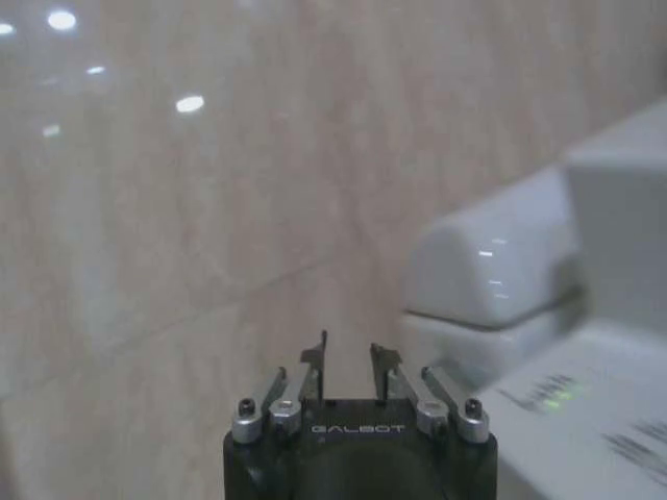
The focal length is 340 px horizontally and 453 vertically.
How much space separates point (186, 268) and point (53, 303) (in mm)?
110

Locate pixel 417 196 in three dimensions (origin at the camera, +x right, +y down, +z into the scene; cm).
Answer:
(9.9, -5.6, 41.4)

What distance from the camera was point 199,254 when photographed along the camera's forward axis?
13.31 inches

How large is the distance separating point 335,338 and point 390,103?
22.5 cm

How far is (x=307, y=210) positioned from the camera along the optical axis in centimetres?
37.4

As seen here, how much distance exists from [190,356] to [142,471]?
83 millimetres

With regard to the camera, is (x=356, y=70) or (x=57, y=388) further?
(x=356, y=70)

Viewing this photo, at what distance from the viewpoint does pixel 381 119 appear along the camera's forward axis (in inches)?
16.28

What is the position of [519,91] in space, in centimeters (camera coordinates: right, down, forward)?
(26.2, -17.9, 48.1)

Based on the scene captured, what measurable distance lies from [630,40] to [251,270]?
0.675 metres

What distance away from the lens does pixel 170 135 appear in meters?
0.344

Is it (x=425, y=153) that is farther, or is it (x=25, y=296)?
(x=425, y=153)

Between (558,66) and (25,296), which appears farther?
(558,66)

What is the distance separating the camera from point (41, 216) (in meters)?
0.305

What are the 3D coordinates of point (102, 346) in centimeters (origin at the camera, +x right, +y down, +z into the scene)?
(-21.1, 6.0, 30.6)

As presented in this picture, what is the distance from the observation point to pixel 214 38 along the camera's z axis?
36.9cm

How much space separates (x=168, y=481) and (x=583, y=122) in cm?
63.9

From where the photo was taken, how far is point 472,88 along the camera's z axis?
45.8cm

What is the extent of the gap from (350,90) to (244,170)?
0.148m

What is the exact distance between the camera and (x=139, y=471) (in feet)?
0.995

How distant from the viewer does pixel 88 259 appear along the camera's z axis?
0.311 meters
